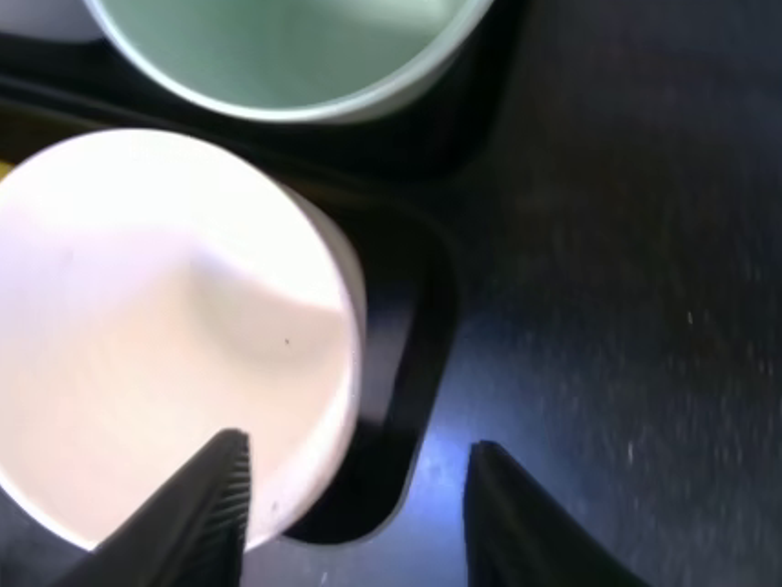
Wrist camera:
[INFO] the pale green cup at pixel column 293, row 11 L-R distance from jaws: Left: 2.3cm.
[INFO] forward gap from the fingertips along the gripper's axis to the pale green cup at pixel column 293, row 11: 12.1cm.
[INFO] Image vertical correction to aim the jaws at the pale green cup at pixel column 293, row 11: Up.
